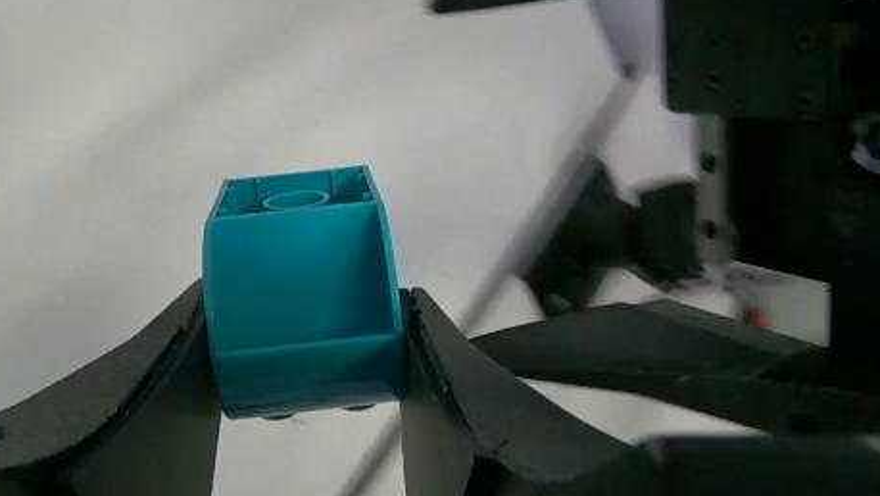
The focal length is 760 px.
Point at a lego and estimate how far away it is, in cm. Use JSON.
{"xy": [300, 289], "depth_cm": 13.0}
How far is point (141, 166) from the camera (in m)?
0.424
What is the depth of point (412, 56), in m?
0.585
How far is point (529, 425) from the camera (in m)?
0.080
